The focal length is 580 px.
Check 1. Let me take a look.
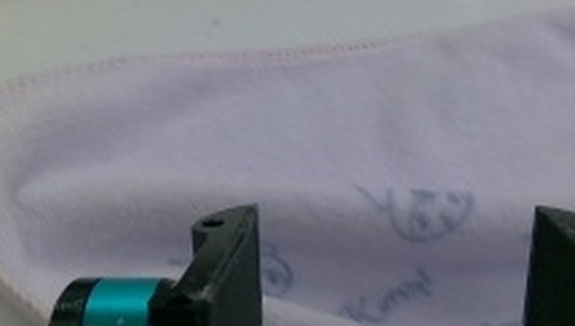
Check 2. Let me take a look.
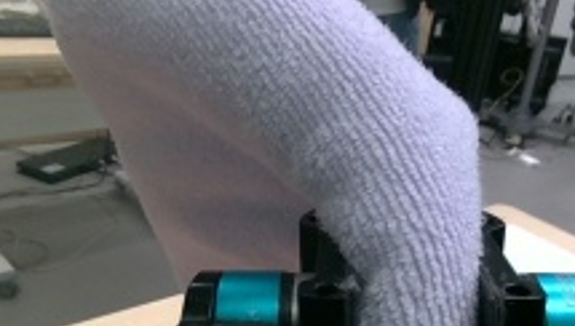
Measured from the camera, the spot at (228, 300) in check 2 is 3.3 in away.
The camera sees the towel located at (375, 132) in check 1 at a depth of 7.3 in.
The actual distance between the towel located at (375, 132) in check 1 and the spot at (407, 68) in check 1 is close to 1.5 in.
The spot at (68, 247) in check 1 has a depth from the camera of 5.4 in.
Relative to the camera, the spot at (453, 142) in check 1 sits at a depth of 7.4 in.
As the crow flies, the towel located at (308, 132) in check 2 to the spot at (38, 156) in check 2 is 97.0 in.
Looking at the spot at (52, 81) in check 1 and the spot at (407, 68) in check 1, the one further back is the spot at (407, 68) in check 1.
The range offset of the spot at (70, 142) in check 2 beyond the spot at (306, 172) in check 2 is 95.7 in.
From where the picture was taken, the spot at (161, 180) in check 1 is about 5.8 in away.
